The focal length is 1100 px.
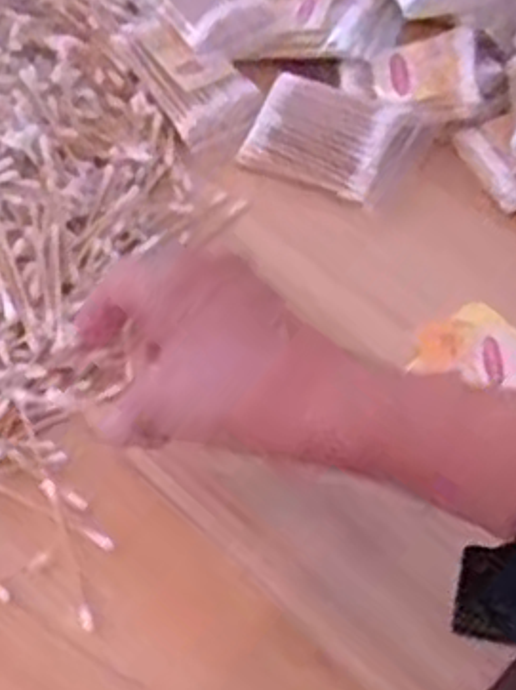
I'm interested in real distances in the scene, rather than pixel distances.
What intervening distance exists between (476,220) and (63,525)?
0.910 ft

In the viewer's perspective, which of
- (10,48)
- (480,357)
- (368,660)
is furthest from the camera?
(10,48)

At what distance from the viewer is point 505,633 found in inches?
14.94

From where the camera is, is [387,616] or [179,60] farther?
[179,60]

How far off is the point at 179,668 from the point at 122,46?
1.152 feet

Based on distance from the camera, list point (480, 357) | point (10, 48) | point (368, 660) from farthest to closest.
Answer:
point (10, 48)
point (480, 357)
point (368, 660)

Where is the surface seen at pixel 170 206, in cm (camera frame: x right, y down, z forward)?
(-4.6, -7.1, 59.3)

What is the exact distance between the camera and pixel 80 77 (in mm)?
631

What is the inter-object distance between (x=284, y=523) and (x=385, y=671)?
0.265 ft

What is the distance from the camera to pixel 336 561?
483 millimetres

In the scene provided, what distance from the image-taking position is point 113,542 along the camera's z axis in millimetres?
481

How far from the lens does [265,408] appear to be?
381 mm

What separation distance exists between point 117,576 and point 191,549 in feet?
0.117

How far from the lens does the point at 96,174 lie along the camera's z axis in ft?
1.887

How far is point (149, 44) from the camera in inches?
24.89

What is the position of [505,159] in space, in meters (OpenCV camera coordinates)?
(0.131, -0.096, 0.615)

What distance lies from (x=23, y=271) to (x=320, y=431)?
0.210m

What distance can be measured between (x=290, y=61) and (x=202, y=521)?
28.6cm

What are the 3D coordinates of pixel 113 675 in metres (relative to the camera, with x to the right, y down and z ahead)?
(-0.061, 0.139, 0.447)

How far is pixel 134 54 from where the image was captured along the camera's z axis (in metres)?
0.632

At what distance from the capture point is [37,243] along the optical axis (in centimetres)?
54.0

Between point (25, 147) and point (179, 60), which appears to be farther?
point (179, 60)

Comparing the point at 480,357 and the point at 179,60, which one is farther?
the point at 179,60
